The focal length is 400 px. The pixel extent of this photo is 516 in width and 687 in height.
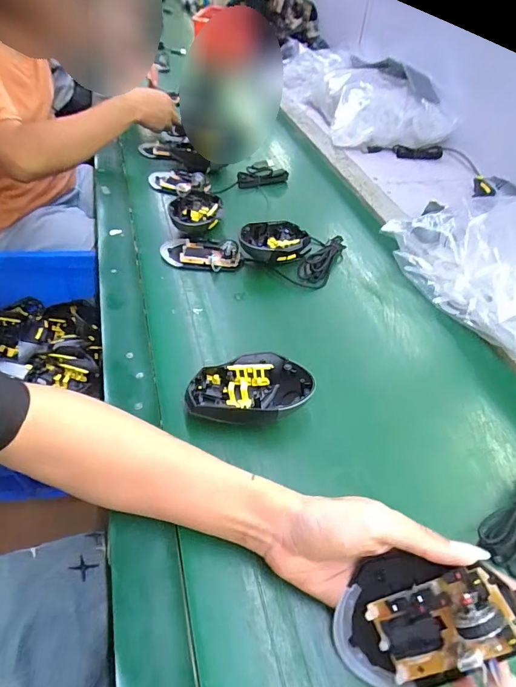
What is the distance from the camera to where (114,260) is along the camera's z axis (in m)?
0.545

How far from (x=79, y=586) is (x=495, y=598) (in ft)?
1.112

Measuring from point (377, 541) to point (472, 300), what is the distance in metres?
0.358

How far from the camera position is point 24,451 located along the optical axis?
11.89 inches

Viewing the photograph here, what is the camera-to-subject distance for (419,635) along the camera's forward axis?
0.246 m

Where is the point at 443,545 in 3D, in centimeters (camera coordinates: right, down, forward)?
(11.1, 12.2, 24.3)

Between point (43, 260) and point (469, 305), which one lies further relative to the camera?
point (43, 260)

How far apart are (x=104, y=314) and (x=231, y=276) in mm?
169

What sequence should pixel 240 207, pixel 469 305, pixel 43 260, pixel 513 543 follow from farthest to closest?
pixel 43 260 > pixel 240 207 > pixel 469 305 > pixel 513 543

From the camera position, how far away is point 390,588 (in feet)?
0.861

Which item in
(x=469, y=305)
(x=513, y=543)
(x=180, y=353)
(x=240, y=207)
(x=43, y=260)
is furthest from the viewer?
(x=43, y=260)

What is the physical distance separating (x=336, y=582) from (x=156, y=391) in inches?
9.33

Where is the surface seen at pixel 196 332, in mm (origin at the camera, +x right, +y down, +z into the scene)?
(-72, -12, 474)

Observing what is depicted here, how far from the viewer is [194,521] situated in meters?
0.302

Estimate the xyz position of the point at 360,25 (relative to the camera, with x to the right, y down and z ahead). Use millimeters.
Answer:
(274, -856, 1082)

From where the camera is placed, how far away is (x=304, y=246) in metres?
0.566

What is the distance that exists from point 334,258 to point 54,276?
60.3 centimetres

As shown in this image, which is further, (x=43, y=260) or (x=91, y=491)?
(x=43, y=260)

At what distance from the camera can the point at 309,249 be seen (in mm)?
573

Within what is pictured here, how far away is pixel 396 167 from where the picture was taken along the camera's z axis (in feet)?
2.629

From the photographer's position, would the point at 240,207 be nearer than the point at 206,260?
No

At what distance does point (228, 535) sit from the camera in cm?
29.7

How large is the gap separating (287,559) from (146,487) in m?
0.114
